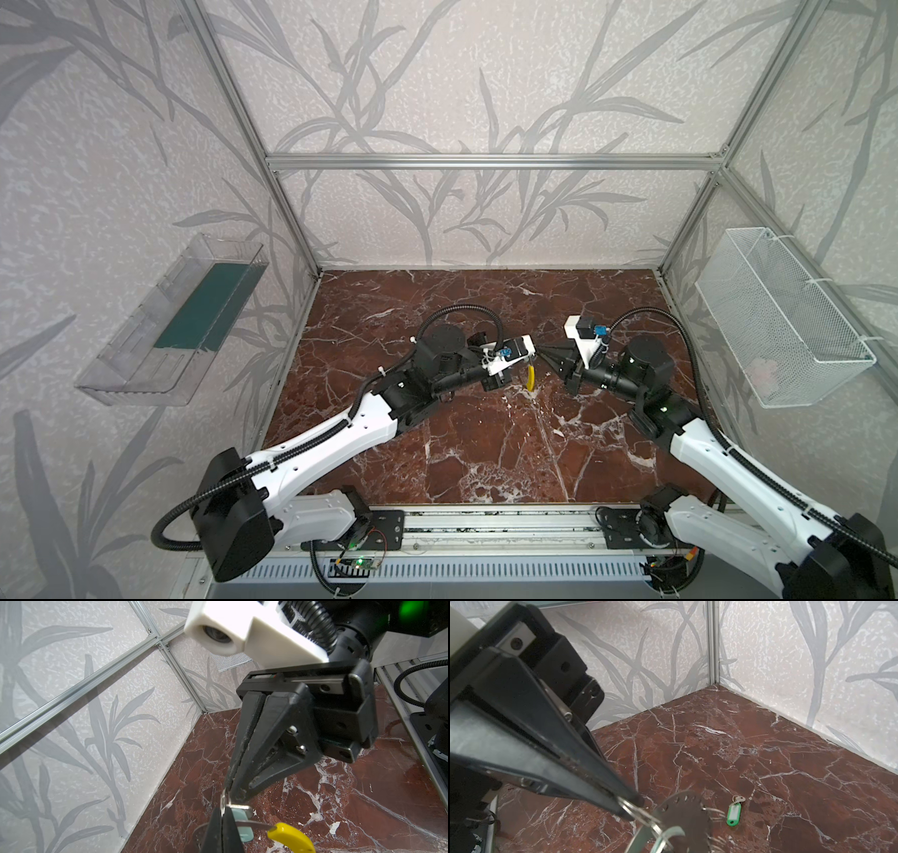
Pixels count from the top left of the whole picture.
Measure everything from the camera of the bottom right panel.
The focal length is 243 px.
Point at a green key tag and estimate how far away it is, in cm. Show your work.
Location: (734, 815)
Endpoints: (730, 826), (739, 796)
Apparent size = sqrt((739 - 730)^2 + (826 - 796)^2) = 31 px
True size: about 6.0 cm
Depth = focal length * true size / apparent size = 243 * 6.0 / 31 = 47.0 cm
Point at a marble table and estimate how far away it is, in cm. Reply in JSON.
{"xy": [862, 842], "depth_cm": 37.1}
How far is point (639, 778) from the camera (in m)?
0.538
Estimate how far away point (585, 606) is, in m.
0.656
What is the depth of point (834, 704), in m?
0.576
